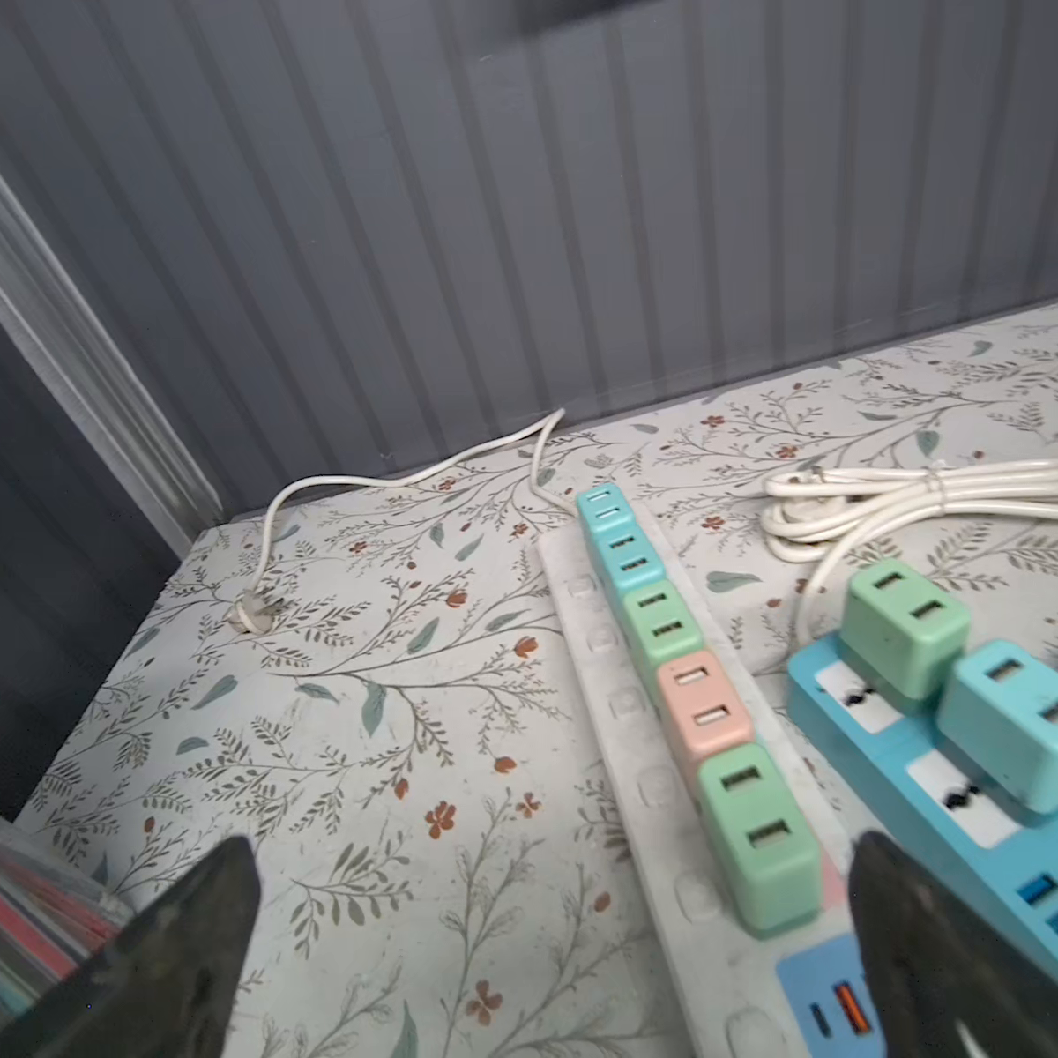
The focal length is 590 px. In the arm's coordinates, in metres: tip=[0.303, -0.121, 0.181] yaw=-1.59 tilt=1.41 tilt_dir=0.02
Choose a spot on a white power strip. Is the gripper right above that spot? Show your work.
White power strip: pixel (741, 1023)
Where the gripper would land: below the image
Gap right in the image ≈ 0.028 m
Gap up in the image ≈ 0.019 m
Image right, in the arm's axes = (cos(yaw), sin(yaw)) = (cos(-1.59), sin(-1.59)) = (-0.019, -1.000)
Image up, in the arm's axes = (-sin(yaw), cos(yaw)) = (1.000, -0.019)
Move = gap right × image right + gap up × image up = 0.028 × (-0.019, -1.000) + 0.019 × (1.000, -0.019) = (0.018, -0.028) m
Goal = tip + move = (0.303, -0.121) + (0.018, -0.028) = (0.321, -0.149) m
Distance to move = √(0.018² + (-0.028)²) = 0.033 m
Lined up (within 0.02 m)? 0.033 ≥ 0.02, so no
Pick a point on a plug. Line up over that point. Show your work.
Plug: pixel (1018, 714)
Where the gripper would land: below the image
Gap right in the image ≈ 0.132 m
Gap up in the image ≈ 0.074 m
Image right, in the arm's axes = (cos(yaw), sin(yaw)) = (cos(-1.59), sin(-1.59)) = (-0.019, -1.000)
Image up, in the arm's axes = (-sin(yaw), cos(yaw)) = (1.000, -0.019)
Move = gap right × image right + gap up × image up = 0.132 × (-0.019, -1.000) + 0.074 × (1.000, -0.019) = (0.071, -0.133) m
Goal = tip + move = (0.303, -0.121) + (0.071, -0.133) = (0.374, -0.254) m
Distance to move = √(0.071² + (-0.133)²) = 0.151 m
Already lined up (within 0.02 m)? 0.151 ≥ 0.02, so no
